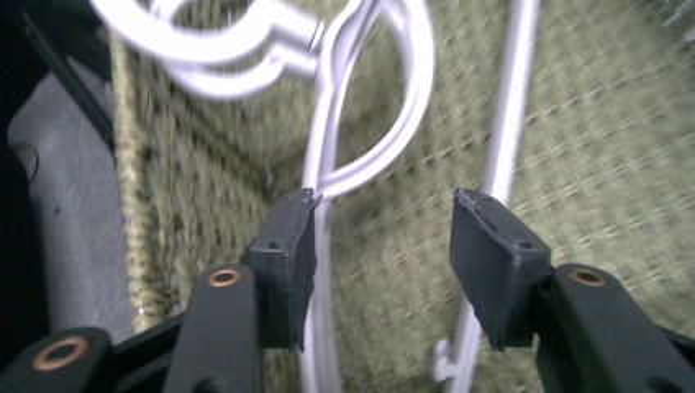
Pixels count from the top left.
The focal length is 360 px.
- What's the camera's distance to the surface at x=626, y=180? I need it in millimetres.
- 183 mm
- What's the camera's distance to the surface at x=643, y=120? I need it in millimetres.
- 189 mm
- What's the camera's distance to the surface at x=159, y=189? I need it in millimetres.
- 116 mm
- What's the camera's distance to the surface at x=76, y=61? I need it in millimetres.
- 1013 mm
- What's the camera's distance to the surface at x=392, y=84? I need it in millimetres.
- 230 mm
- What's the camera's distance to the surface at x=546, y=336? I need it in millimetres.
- 67 mm
